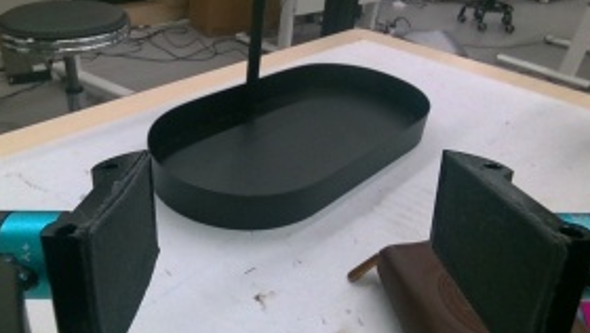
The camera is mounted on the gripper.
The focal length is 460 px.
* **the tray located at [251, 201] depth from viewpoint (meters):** 0.300
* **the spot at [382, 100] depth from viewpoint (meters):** 0.505
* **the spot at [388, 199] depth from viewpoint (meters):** 0.364
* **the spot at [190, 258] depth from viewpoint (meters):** 0.284
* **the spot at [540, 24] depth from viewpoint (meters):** 3.474
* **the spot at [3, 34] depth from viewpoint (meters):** 0.981
